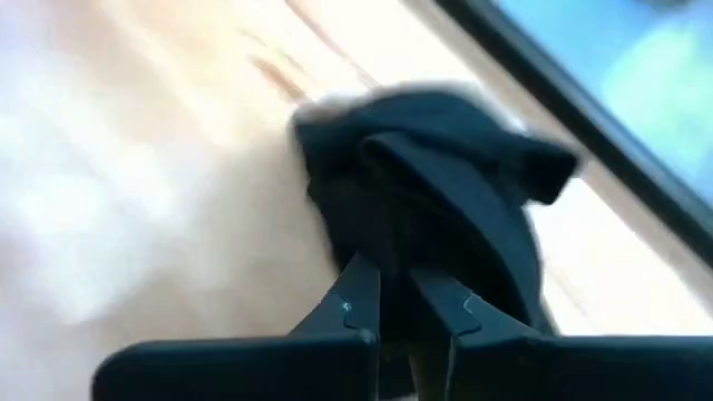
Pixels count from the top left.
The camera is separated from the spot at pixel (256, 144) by 7 inches.
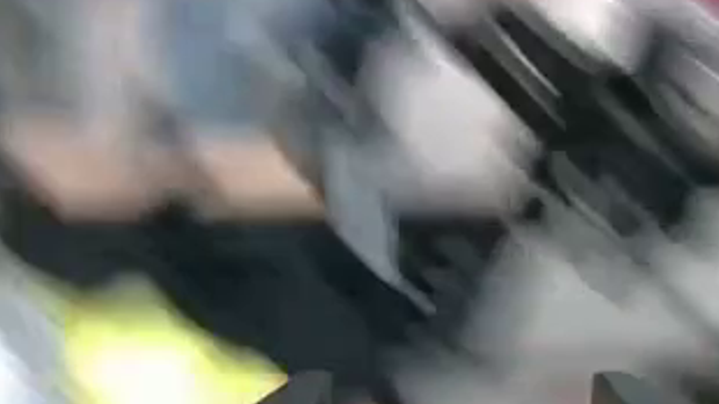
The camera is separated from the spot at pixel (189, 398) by 18 inches.
